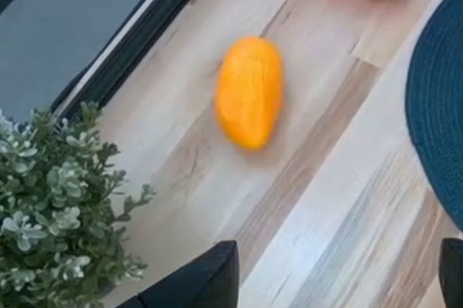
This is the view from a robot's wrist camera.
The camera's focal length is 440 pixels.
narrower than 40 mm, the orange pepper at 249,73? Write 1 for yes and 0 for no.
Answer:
0
